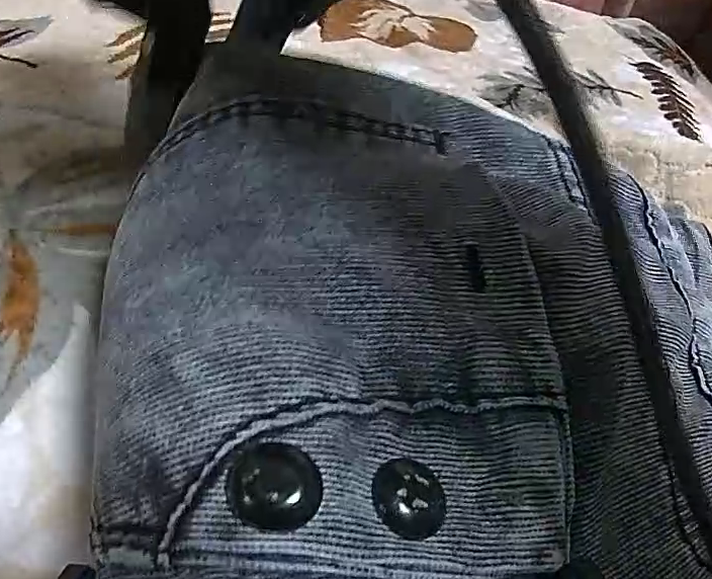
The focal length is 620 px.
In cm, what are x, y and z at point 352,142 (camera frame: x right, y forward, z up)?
(-0.1, 14.8, 3.6)

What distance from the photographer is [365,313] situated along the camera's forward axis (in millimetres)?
113

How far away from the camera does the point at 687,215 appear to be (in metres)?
0.31

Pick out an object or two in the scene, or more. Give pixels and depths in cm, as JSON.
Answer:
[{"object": "folded pants", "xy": [327, 356], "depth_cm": 10.4}]

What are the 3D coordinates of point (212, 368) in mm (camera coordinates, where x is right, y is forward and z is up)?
(-23, 100, -13)

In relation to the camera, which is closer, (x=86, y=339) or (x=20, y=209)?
(x=86, y=339)

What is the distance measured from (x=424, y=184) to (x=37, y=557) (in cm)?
11.9

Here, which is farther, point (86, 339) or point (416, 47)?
point (416, 47)

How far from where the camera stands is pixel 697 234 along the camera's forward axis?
234 millimetres

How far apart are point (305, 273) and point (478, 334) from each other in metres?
0.03

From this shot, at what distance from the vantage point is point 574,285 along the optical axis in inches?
5.39

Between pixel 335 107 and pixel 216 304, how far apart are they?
2.74 inches

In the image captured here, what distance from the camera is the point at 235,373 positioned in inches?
3.90

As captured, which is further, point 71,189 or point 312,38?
point 312,38

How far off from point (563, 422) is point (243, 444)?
0.06m

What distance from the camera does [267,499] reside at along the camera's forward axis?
0.277 ft

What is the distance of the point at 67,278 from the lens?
0.17 m

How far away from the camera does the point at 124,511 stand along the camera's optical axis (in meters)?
0.09
